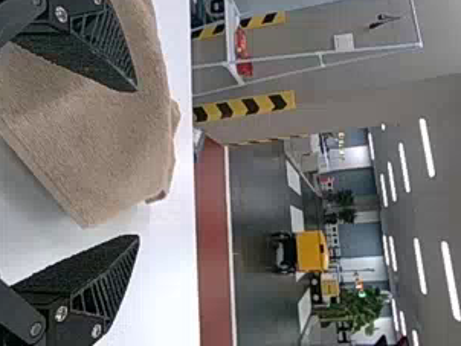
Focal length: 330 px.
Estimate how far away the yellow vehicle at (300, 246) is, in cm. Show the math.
True span ≈ 52.0 cm
Edges: (300, 232), (300, 270)
Span in the image = 270 − 232 = 38 px
Distance = focal length × true span ÷ span in the image = 330 × 52.0 ÷ 38 = 451.6 cm
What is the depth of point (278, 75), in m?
2.153
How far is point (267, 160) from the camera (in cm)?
515.4
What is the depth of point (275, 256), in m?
4.936
